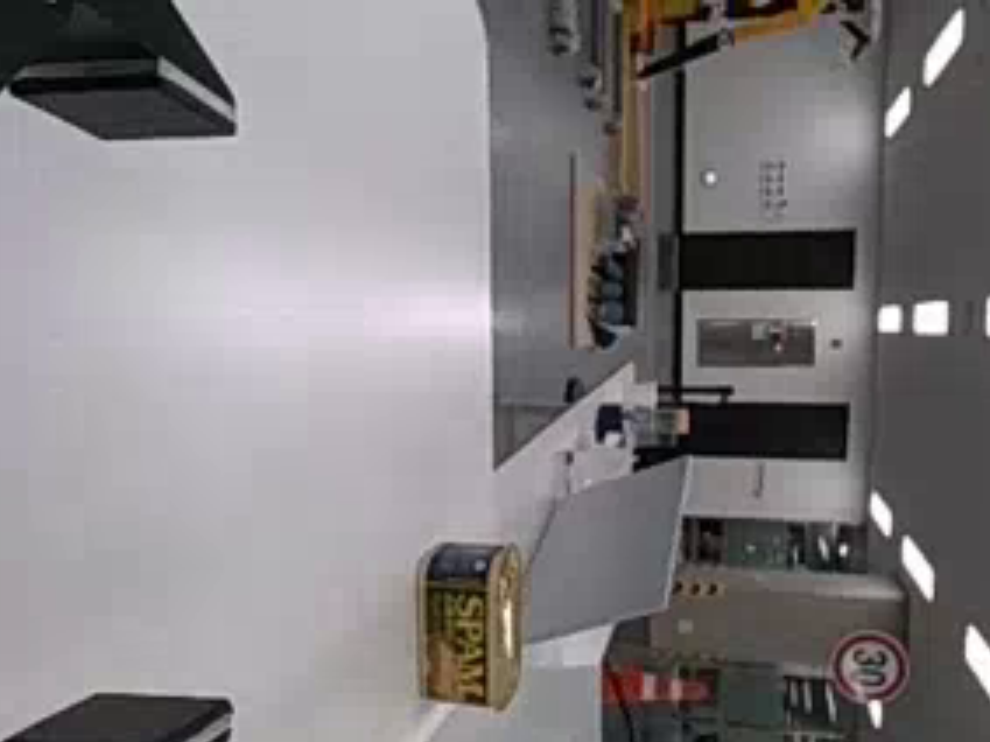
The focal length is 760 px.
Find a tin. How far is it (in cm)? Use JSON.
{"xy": [470, 624], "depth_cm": 44.9}
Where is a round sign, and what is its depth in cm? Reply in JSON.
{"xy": [869, 670], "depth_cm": 465.1}
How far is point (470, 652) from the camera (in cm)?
45.1
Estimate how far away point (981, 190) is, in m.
5.518
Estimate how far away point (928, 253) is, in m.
6.938
